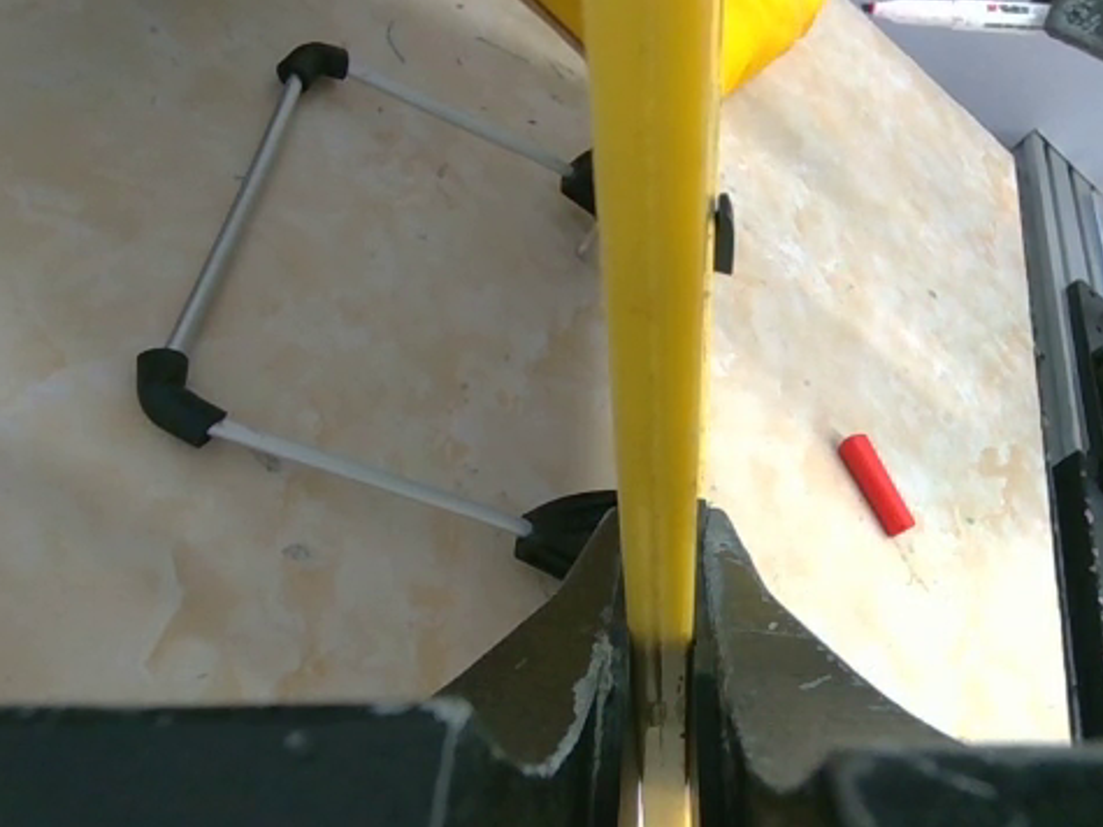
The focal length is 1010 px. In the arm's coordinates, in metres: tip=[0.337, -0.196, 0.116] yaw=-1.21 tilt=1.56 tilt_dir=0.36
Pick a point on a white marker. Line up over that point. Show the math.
White marker: at (969, 15)
Spot straight below the gripper: (394, 759)
Error right in the picture: about 0.114 m
Error up in the picture: about 0.237 m
Picture right, in the arm's axes = (cos(yaw), sin(yaw)) = (cos(-1.21), sin(-1.21)) = (0.353, -0.936)
Picture up, in the arm's axes = (-sin(yaw), cos(yaw)) = (0.936, 0.353)
Move = error right * picture right + error up * picture up = 0.114 * (0.353, -0.936) + 0.237 * (0.936, 0.353) = (0.262, -0.023) m
Goal = tip + move = (0.337, -0.196) + (0.262, -0.023) = (0.599, -0.219) m
Distance to move = sqrt(0.262^2 + (-0.023)^2) = 0.263 m
Lined up to begin with (within 0.02 m)? 0.263 >= 0.02, so no
